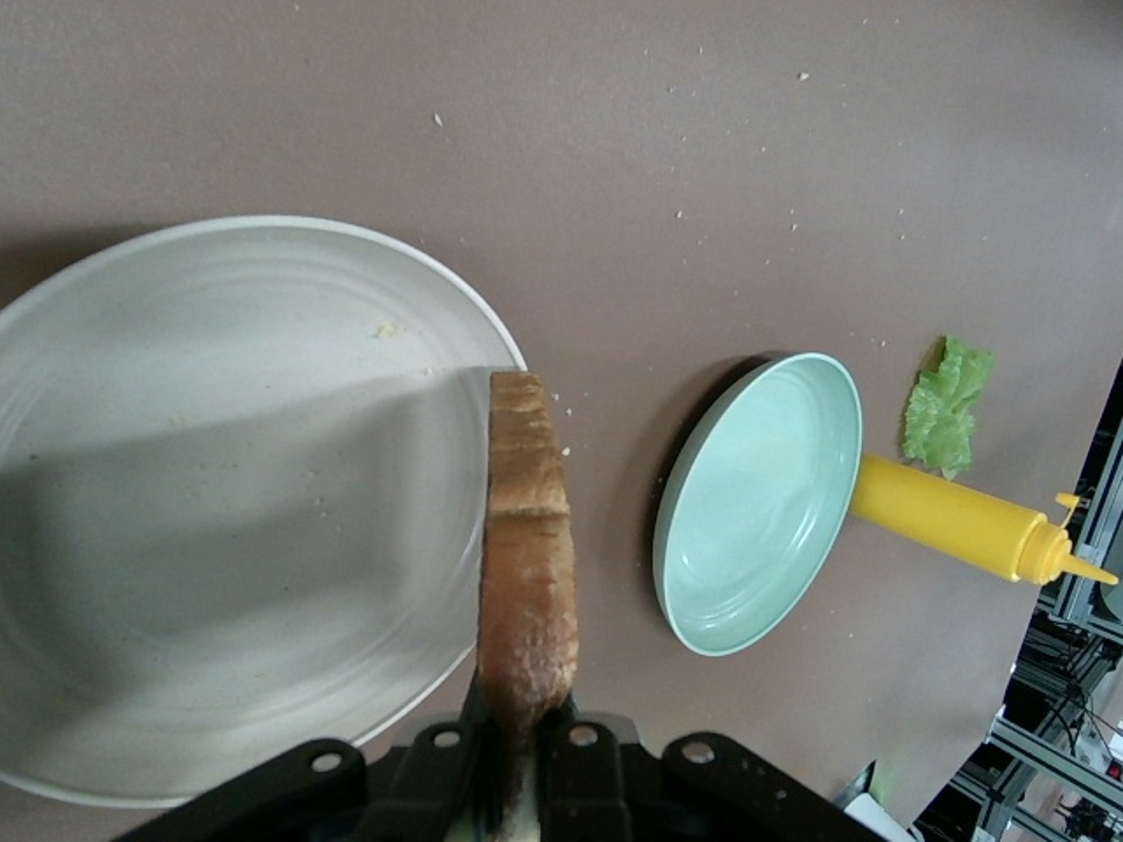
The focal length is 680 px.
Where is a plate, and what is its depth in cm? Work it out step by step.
Position in the image: (762, 478)
Opposite edges: (690, 647), (819, 355)
Size in the image = √((819 - 690)² + (647 - 355)²) = 319 px
Actual size ≈ 19.6 cm
Depth = focal length · actual size / size in the image = 680 · 19.6 / 319 = 41.8 cm
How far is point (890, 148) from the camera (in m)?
0.442
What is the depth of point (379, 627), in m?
0.265
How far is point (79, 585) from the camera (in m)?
0.197
